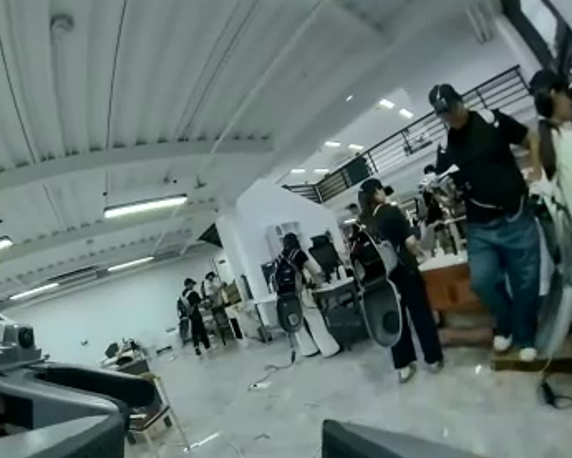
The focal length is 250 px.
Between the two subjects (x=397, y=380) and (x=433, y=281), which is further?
(x=433, y=281)

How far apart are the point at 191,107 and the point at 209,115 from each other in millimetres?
261

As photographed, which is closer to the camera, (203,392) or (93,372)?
(93,372)

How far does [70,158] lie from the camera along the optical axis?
6.033 ft

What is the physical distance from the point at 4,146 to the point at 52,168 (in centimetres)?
48.8

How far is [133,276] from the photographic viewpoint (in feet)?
12.522

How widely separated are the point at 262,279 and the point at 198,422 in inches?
110.73

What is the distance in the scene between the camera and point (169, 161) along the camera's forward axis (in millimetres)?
2879

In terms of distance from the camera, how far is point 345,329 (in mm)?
2882

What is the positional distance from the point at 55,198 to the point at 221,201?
2.721 meters

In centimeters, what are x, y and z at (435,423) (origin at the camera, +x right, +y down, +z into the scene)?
(94.6, 102.4, 113.8)

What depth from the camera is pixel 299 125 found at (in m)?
3.118

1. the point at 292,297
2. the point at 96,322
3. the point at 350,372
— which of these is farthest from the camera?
the point at 96,322

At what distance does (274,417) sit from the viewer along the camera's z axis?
1618mm

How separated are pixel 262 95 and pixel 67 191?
7.812 feet

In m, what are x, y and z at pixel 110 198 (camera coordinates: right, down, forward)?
(-2.272, -0.532, 2.879)

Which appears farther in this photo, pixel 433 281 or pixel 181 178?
pixel 181 178

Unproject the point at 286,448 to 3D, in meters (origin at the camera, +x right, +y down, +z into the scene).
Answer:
(0.083, 1.348, 1.212)

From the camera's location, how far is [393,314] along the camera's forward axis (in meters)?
1.698

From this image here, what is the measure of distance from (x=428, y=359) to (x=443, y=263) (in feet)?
2.564

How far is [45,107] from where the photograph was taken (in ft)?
4.260

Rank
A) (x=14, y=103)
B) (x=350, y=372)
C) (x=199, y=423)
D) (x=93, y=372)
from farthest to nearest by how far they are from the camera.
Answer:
(x=350, y=372), (x=199, y=423), (x=14, y=103), (x=93, y=372)

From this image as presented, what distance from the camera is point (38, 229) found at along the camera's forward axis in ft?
8.028
